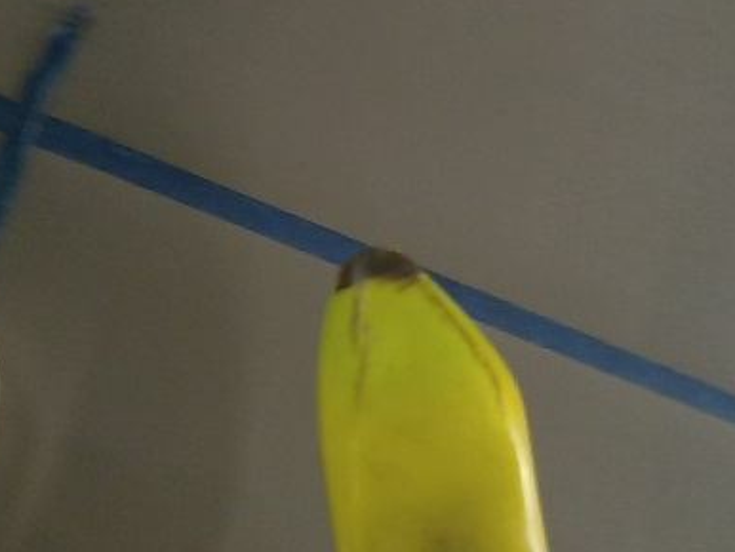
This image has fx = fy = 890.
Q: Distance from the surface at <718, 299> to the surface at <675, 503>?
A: about 68 mm
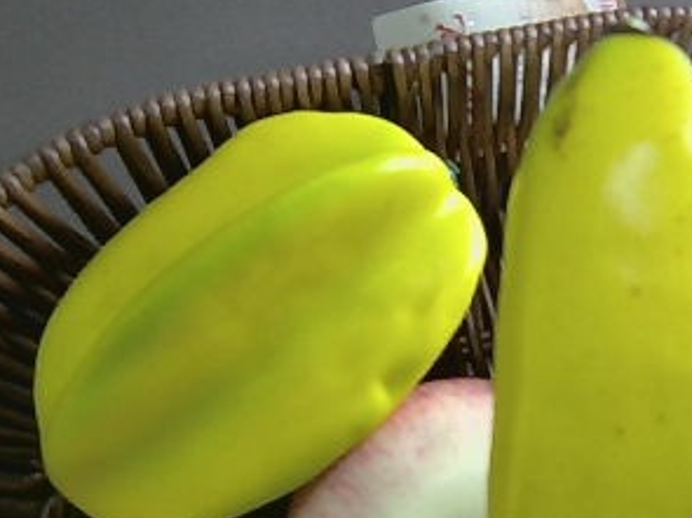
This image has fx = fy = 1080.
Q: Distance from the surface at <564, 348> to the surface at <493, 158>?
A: about 168 mm
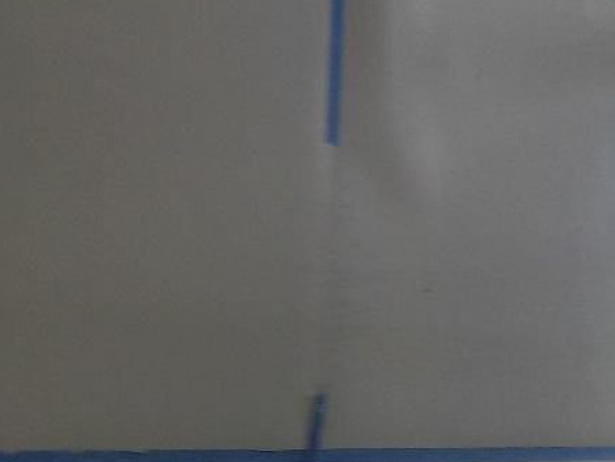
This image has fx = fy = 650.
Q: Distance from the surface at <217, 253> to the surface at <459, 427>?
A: about 198 mm
